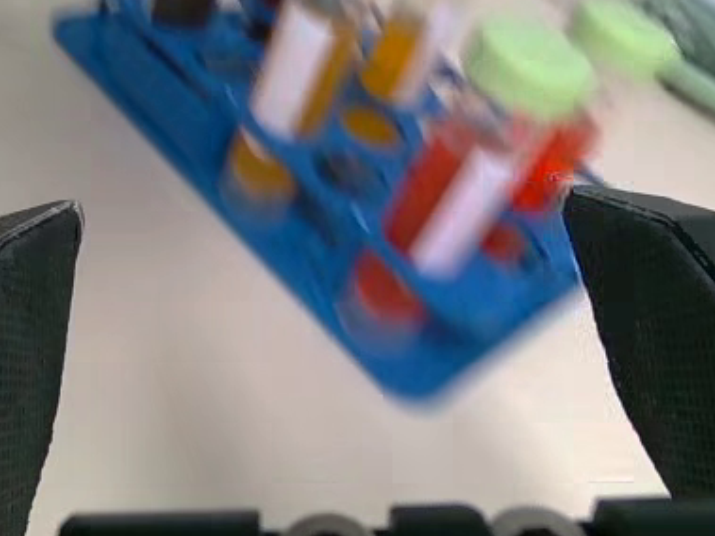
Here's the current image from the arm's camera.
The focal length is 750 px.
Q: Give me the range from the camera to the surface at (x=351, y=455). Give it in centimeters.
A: 23.2 cm.
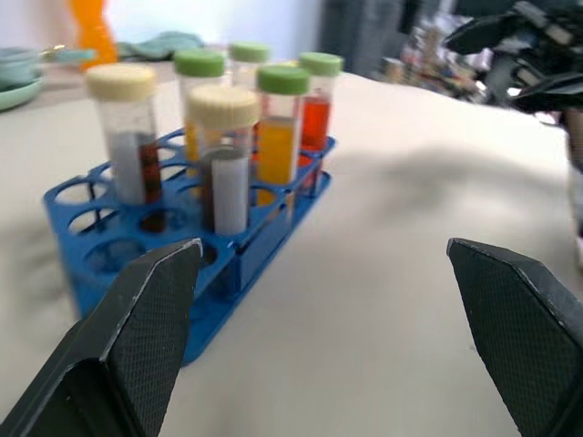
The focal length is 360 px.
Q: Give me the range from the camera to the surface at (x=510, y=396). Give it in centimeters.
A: 7.3 cm.
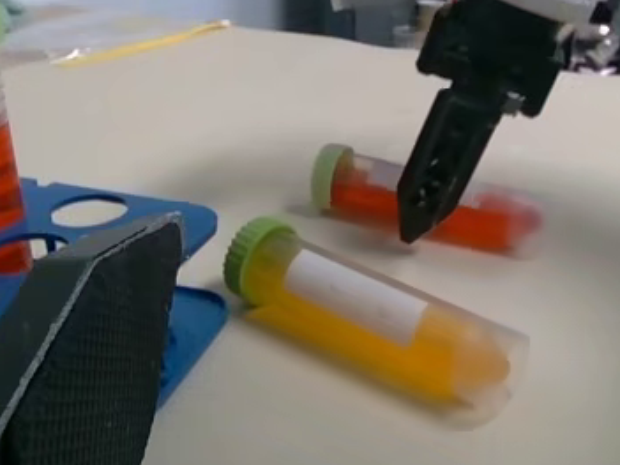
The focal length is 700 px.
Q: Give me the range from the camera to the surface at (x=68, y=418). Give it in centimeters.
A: 6.9 cm.
